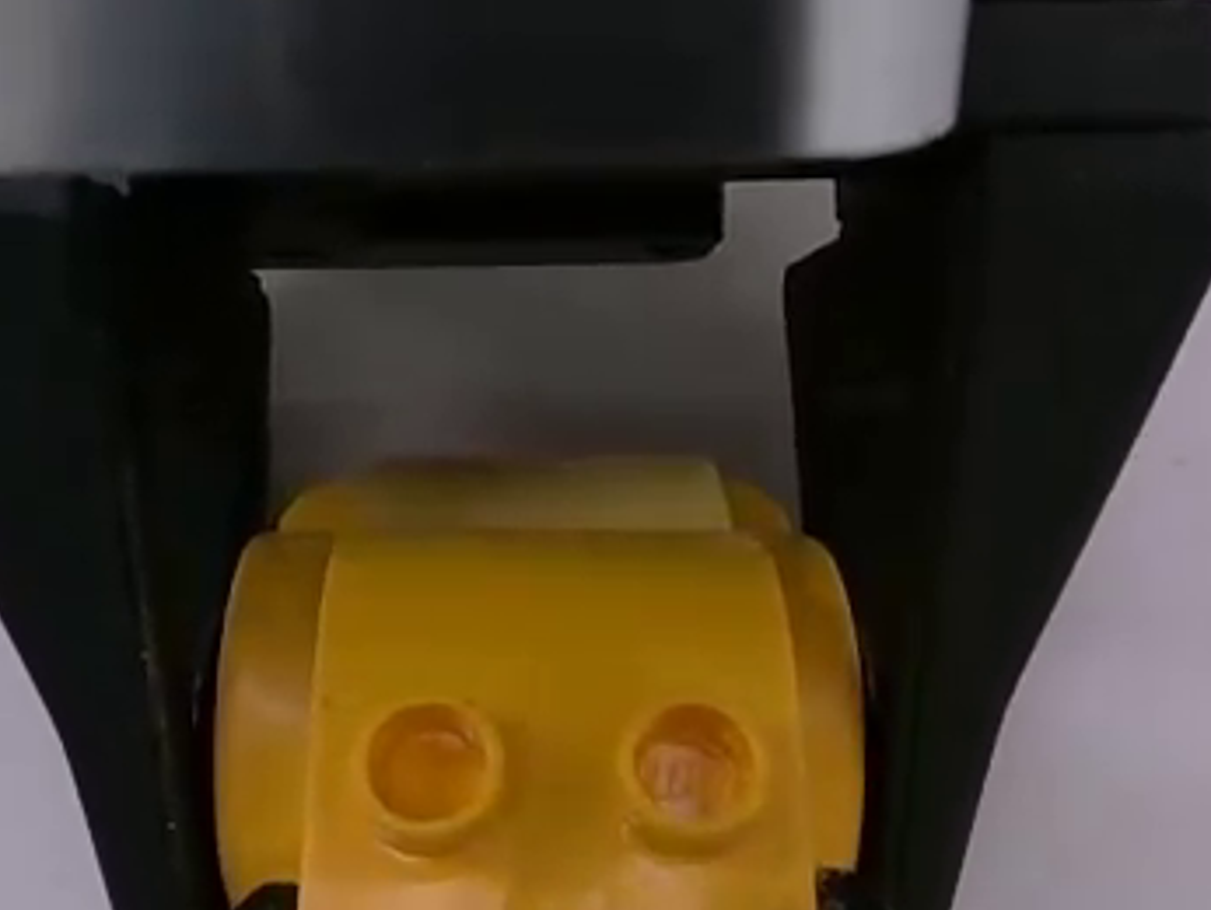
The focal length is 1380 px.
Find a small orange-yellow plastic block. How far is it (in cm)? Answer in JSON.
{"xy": [547, 768], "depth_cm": 8.7}
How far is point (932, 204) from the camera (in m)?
0.096
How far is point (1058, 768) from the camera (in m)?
0.143
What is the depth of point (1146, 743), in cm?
14.5
